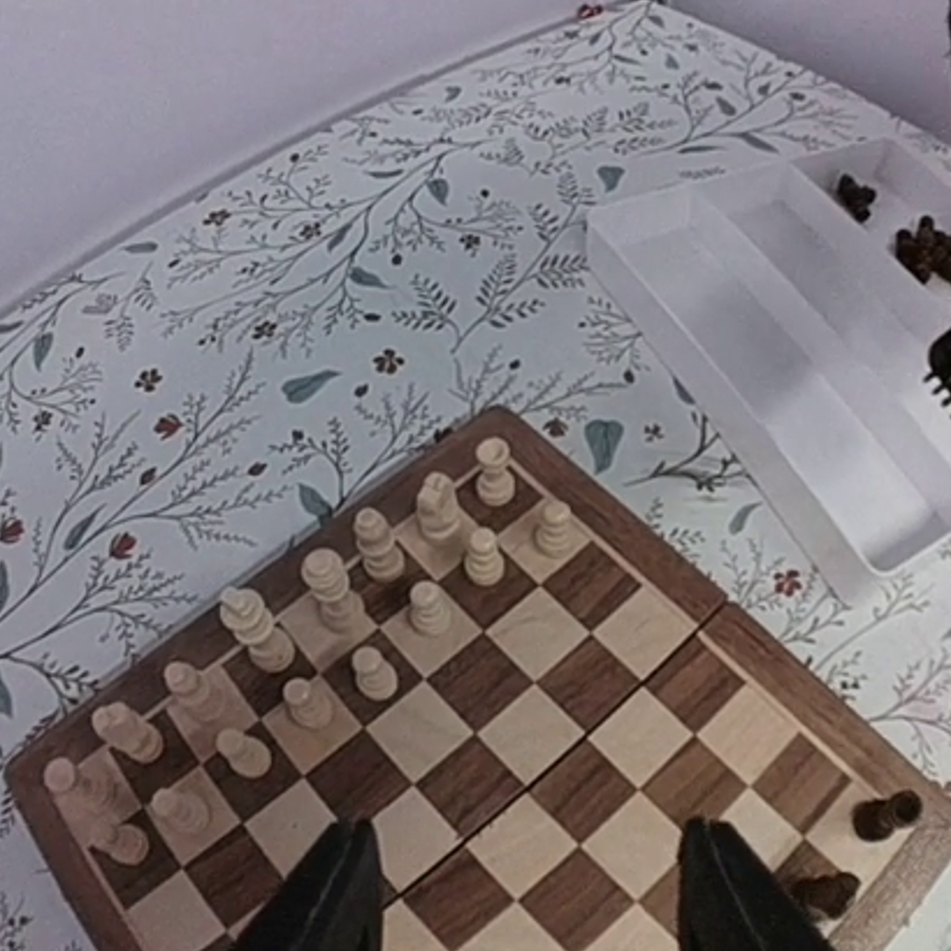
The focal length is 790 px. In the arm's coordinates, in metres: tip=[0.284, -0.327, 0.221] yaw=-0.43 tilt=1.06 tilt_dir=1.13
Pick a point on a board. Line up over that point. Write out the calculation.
Board: at (597, 703)
Spot straight below the gripper: (518, 913)
Gap right in the image: about 0.030 m
Gap up in the image: about 0.080 m
Image right, in the arm's axes = (cos(yaw), sin(yaw)) = (cos(-0.43), sin(-0.43)) = (0.909, -0.417)
Image up, in the arm's axes = (-sin(yaw), cos(yaw)) = (0.417, 0.909)
Move = gap right * image right + gap up * image up = 0.030 * (0.909, -0.417) + 0.080 * (0.417, 0.909) = (0.061, 0.060) m
New position = tip + move = (0.284, -0.327) + (0.061, 0.060) = (0.345, -0.267) m
Length of the move = sqrt(0.061^2 + 0.060^2) = 0.086 m
Lined up before moving (within 0.02 m)? 0.086 >= 0.02, so no
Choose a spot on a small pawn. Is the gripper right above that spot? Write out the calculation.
Small pawn: at (483, 564)
Spot straight below the gripper: (518, 913)
Gap right in the image: about -0.015 m
Gap up in the image: about 0.135 m
Image right, in the arm's axes = (cos(yaw), sin(yaw)) = (cos(-0.43), sin(-0.43)) = (0.909, -0.417)
Image up, in the arm's axes = (-sin(yaw), cos(yaw)) = (0.417, 0.909)
Move = gap right * image right + gap up * image up = -0.015 * (0.909, -0.417) + 0.135 * (0.417, 0.909) = (0.043, 0.129) m
New position = tip + move = (0.284, -0.327) + (0.043, 0.129) = (0.327, -0.198) m
Length of the move = sqrt(0.043^2 + 0.129^2) = 0.136 m
Lined up (within 0.02 m)? 0.136 >= 0.02, so no
